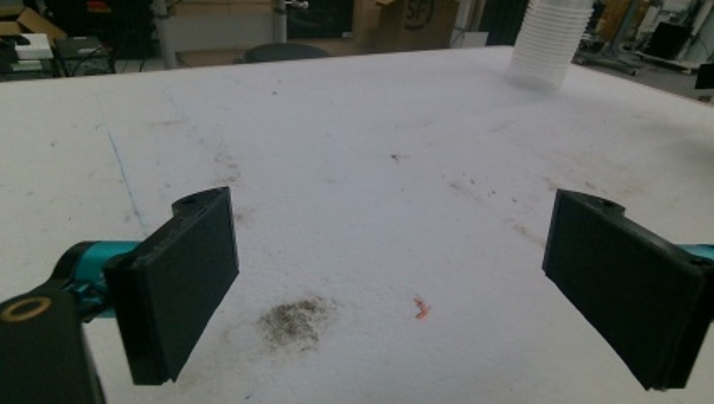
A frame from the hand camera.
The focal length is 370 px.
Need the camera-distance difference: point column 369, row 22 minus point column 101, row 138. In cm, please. ~243.0 centimetres.
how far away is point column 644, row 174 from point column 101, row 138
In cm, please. ~41.2 centimetres.
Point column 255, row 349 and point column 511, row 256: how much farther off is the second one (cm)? ~5.8 centimetres.
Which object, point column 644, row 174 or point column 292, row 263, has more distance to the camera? Point column 644, row 174.
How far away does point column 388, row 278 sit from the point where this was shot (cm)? ~17.4 centimetres.
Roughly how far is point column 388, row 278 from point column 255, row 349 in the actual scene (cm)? ~6.7 centimetres.
